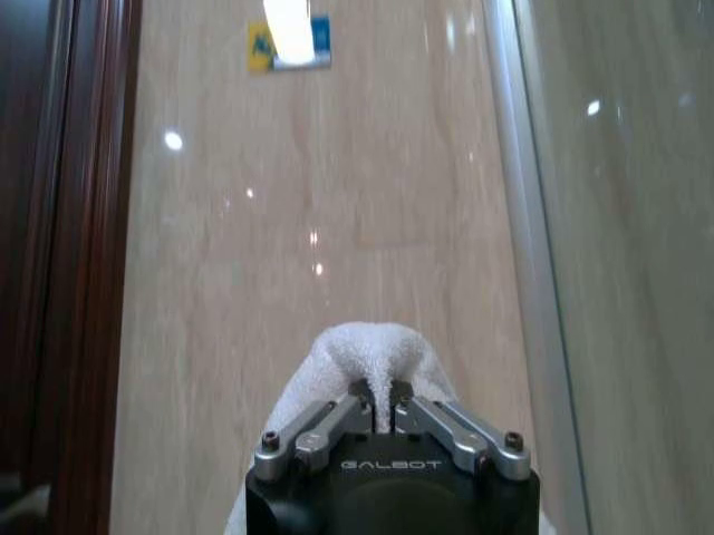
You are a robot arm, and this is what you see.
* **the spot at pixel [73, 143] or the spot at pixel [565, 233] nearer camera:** The spot at pixel [565, 233]
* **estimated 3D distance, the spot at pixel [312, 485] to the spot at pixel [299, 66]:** 47 cm
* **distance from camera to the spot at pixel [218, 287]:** 45 cm
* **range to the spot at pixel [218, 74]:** 51 cm
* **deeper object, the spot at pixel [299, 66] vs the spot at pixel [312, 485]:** The spot at pixel [299, 66]
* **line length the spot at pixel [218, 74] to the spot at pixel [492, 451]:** 52 cm
